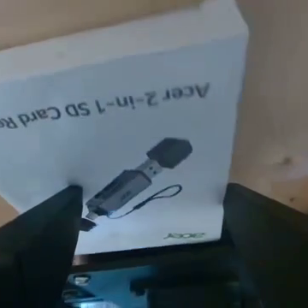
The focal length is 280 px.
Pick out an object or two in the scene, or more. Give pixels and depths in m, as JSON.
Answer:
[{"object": "white card-reader box", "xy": [96, 120], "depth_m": 0.072}]

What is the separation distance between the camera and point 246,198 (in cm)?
9.1

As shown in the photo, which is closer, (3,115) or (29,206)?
(3,115)

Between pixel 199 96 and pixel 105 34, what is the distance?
27 millimetres

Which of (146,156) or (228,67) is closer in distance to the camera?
(228,67)

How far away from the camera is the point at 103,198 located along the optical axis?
102 millimetres

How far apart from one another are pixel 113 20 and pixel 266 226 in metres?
0.067

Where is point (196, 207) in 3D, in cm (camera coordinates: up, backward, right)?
(-2.1, -11.2, 1.6)

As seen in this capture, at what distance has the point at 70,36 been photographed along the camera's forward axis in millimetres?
64

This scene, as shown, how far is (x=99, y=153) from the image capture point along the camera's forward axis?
8.2 cm

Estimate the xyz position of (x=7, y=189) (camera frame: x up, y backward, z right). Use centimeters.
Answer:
(-1.3, -9.3, -5.2)

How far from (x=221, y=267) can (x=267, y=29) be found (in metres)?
0.119

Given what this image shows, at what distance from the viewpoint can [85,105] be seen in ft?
0.222

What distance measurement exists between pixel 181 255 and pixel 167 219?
38 mm

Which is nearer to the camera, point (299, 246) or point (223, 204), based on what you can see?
point (299, 246)

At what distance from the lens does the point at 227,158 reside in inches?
3.53

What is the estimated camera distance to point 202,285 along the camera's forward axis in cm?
15.8

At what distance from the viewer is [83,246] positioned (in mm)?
133
